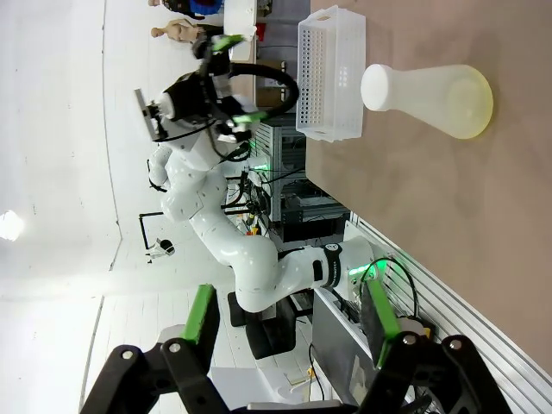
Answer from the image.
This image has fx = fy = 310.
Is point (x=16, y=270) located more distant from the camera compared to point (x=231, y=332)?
yes
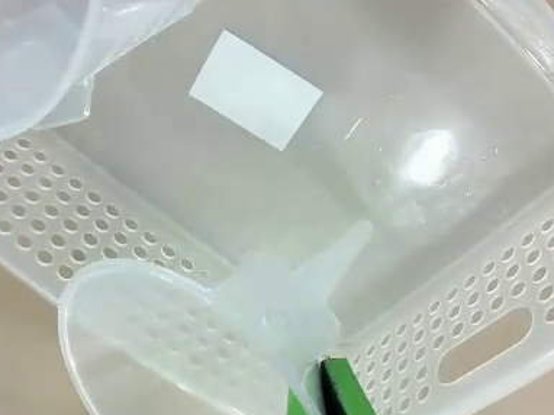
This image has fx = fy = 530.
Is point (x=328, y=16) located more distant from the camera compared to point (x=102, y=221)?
no
